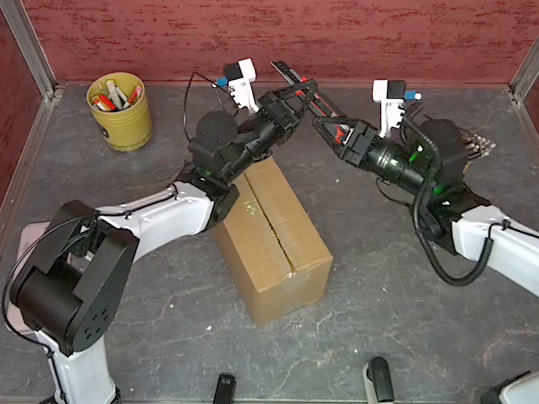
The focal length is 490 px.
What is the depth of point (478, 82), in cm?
126.8
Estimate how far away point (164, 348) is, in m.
0.840
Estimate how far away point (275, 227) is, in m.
0.804
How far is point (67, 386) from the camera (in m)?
0.579
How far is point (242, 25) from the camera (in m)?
1.119
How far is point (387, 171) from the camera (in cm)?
72.0
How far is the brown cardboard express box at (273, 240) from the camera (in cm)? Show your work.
Endpoints: (233, 260), (313, 220)
Physical size: about 14.5 cm
Size in pixels = sqrt((313 - 233)^2 + (260 - 220)^2) = 89 px
Depth = focal length * physical size / size in pixels = 490 * 14.5 / 89 = 79.8 cm
